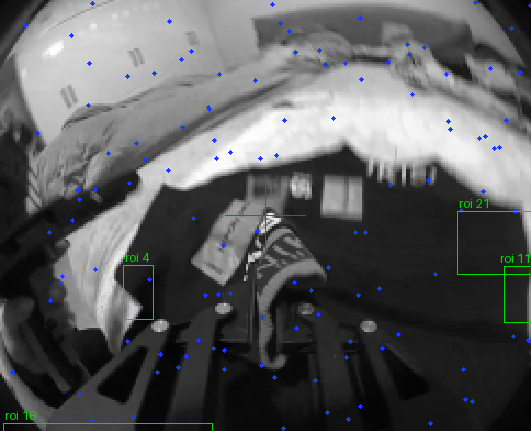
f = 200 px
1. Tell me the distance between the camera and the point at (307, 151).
The point at (307, 151) sits about 296mm away.
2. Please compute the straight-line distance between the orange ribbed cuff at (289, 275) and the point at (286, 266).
That's roughly 5mm.
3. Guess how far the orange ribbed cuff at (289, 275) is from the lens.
85mm or so.
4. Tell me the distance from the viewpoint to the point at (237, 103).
557mm.
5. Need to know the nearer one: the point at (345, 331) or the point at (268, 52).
The point at (345, 331), by the look of it.
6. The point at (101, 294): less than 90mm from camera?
no
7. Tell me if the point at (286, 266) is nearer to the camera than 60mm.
no
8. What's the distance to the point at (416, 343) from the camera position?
Approximately 92mm.
